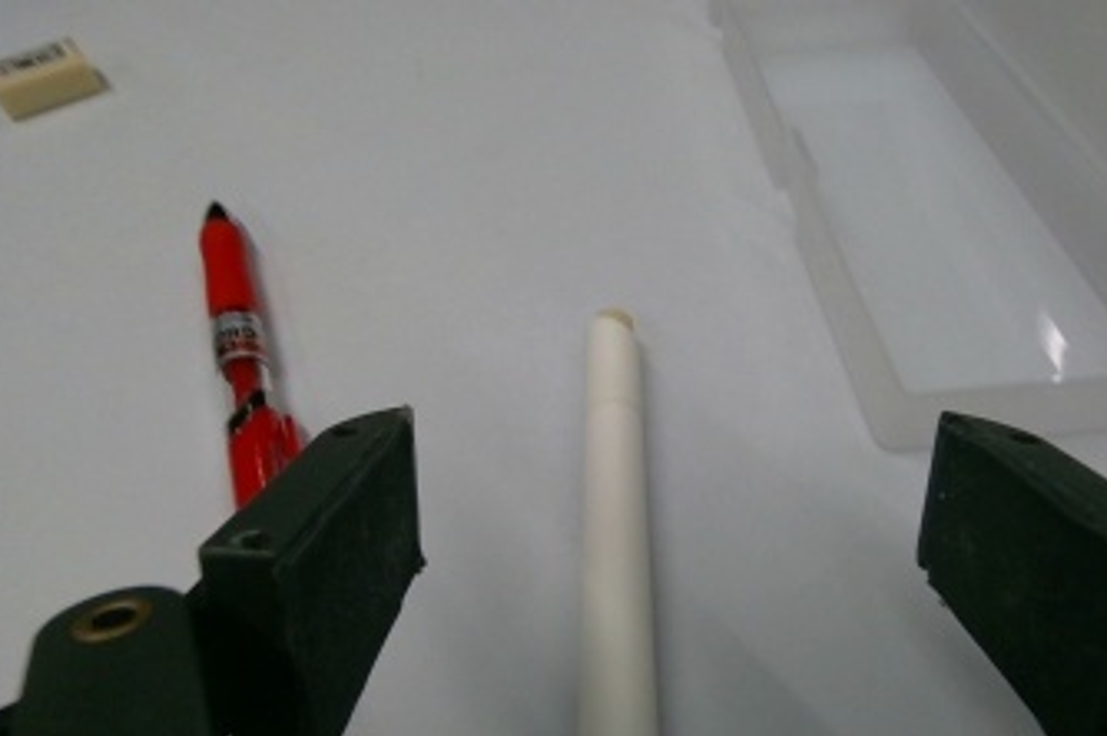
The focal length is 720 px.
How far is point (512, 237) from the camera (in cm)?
20.3
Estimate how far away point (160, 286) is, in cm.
19.9
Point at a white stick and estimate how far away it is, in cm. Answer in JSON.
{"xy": [621, 548], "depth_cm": 13.4}
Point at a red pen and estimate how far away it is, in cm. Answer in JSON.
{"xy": [236, 356], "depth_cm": 16.8}
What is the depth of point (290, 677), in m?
0.066
